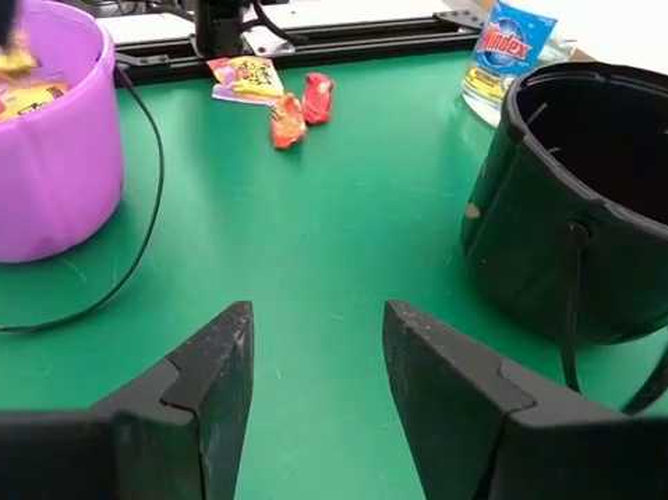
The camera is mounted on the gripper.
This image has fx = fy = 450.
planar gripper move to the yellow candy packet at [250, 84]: 3.8 centimeters to the left / 5.0 centimeters up
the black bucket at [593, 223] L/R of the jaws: right
